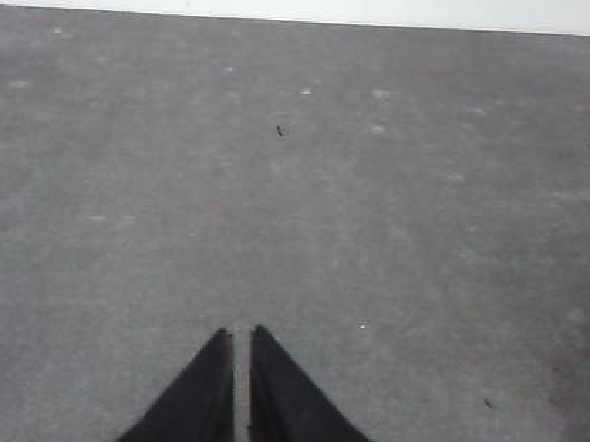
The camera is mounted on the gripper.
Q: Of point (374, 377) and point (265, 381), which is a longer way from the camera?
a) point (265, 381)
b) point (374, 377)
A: b
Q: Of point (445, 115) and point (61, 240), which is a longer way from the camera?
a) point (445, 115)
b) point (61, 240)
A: a
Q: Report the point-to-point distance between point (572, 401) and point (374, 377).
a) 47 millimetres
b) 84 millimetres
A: b
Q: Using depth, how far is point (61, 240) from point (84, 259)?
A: 22 millimetres
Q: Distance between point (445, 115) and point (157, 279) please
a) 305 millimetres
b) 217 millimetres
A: a
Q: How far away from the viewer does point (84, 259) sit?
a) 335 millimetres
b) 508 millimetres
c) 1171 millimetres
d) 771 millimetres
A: a
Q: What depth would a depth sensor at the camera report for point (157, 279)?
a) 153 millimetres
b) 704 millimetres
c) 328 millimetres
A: c
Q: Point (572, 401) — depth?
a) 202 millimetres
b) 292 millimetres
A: b
